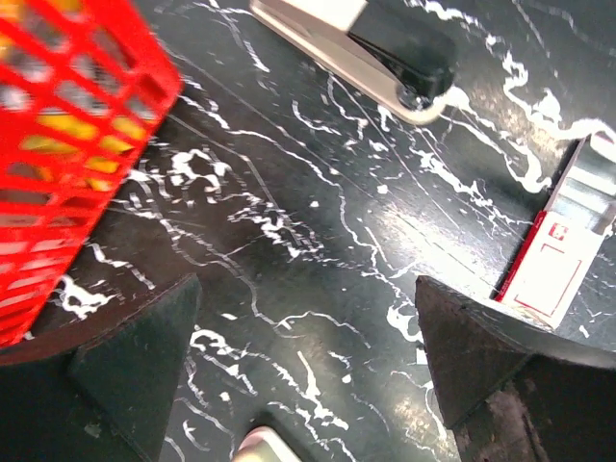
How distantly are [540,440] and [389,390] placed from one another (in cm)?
20.6

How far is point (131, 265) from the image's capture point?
0.923ft

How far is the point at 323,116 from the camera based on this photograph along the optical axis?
26.7 cm

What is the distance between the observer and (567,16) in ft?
0.821

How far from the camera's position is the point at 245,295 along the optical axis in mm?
273

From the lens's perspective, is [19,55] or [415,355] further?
[415,355]

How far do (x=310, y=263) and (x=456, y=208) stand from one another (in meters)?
0.108

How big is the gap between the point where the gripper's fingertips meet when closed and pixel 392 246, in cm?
12.9

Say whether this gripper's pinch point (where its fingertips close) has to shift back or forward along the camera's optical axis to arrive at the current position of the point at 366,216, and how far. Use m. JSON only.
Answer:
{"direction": "forward", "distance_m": 0.115}

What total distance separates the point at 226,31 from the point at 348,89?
0.329 feet

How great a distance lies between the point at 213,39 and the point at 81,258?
7.58 inches

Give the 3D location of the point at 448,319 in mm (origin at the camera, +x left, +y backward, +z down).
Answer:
(-42, -115, 26)

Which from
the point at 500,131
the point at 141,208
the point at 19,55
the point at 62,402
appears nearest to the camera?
the point at 62,402

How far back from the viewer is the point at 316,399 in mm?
268

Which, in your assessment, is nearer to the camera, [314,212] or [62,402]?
[62,402]

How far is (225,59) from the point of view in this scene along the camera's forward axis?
0.896ft

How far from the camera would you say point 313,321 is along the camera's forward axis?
26.8 cm

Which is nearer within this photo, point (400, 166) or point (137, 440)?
point (137, 440)

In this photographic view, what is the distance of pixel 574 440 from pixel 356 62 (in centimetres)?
24.6

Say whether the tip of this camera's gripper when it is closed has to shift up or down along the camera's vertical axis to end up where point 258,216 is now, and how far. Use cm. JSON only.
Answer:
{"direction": "up", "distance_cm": 3.3}

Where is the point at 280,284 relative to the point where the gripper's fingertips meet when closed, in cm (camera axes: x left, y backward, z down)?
(1.9, -12.1, 1.7)

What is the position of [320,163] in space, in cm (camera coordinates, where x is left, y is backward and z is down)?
(-0.8, -26.7, -5.1)

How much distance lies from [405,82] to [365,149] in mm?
56

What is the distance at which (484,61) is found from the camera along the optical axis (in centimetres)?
25.5

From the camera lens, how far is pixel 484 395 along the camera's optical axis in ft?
0.298

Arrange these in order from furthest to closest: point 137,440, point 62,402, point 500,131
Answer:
point 500,131 → point 137,440 → point 62,402

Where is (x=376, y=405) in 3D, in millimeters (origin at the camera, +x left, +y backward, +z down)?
(-48, -264, 121)
